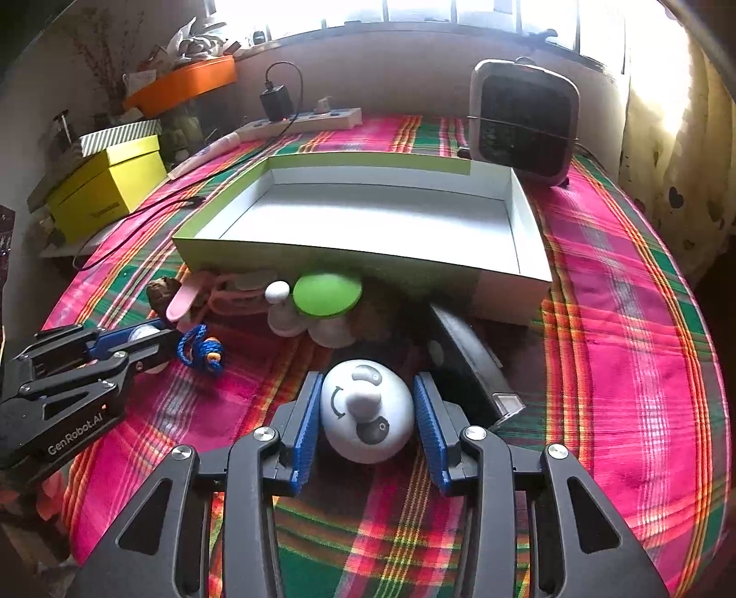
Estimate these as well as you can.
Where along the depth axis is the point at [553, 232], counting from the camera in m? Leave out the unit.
0.195
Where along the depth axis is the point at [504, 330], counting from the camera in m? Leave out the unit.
0.143
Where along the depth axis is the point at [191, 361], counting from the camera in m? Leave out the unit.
0.132
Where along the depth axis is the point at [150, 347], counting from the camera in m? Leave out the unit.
0.124
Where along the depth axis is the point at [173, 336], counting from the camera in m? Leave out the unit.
0.138
